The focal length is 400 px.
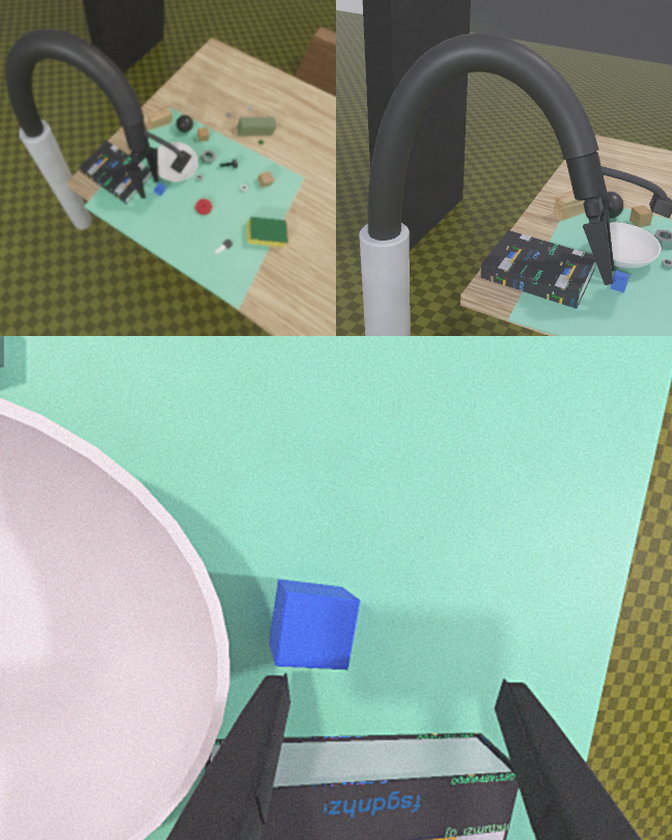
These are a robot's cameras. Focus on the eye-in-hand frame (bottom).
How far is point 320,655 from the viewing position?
0.129 metres

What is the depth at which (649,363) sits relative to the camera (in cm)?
16.6

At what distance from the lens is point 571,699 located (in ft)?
0.629

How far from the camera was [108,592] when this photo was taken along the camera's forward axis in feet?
0.425

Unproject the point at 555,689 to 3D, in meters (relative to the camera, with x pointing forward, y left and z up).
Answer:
(0.188, -0.106, -0.050)

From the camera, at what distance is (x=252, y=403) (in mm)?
133

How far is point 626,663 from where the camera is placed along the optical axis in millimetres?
1218

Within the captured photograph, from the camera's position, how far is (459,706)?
17.6 centimetres

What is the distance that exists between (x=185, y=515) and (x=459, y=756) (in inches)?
5.50

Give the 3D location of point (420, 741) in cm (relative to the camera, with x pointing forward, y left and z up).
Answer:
(17.1, -3.7, -6.6)

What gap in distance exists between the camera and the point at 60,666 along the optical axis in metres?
0.130

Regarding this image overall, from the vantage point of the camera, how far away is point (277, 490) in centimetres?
14.0

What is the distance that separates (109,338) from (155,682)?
103 millimetres

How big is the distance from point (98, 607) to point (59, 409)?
5.9cm

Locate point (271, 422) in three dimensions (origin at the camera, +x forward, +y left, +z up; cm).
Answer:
(13.5, 2.1, 5.5)

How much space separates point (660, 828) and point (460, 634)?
75.86 inches
